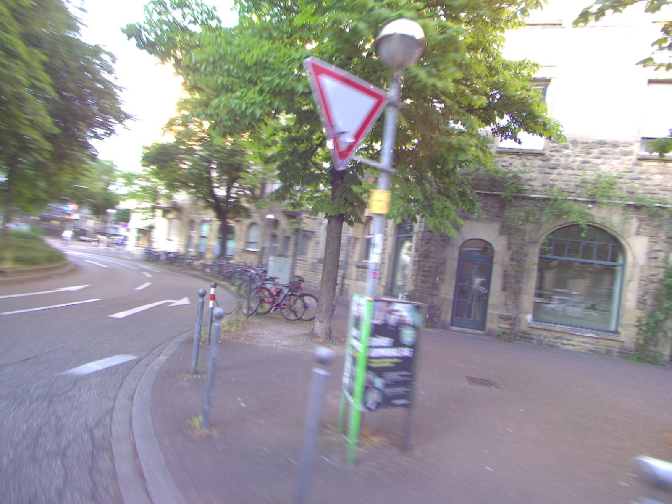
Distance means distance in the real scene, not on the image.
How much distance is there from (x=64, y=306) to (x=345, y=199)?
6.03m

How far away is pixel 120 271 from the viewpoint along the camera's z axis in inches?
787

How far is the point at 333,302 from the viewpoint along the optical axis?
779cm

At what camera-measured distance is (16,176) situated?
60.9 ft

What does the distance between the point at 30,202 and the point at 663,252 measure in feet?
87.8

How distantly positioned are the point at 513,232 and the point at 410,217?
7.05 meters

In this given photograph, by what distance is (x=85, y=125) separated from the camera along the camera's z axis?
1435 cm

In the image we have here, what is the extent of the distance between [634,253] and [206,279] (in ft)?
61.1

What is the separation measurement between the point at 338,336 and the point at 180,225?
31.6m

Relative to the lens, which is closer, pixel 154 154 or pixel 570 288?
pixel 570 288

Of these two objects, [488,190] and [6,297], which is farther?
[488,190]

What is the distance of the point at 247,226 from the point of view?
1227 inches

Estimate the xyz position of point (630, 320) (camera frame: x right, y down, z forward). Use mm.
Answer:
(7906, 1777, 11155)

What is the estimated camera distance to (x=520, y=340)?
38.6ft

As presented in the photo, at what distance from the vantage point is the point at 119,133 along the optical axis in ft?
51.1

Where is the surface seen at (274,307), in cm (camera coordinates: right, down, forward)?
(-155, 134, 1040)

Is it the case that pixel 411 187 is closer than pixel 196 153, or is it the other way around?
pixel 411 187

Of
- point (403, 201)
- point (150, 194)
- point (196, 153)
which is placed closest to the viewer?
point (403, 201)

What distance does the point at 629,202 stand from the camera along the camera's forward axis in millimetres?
11244

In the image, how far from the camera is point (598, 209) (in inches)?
453

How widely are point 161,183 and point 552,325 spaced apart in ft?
98.0

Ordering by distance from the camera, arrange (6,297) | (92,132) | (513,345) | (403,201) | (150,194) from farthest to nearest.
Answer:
(150,194), (92,132), (513,345), (6,297), (403,201)

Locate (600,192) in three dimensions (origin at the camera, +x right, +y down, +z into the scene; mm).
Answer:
(7093, -1546, 11221)
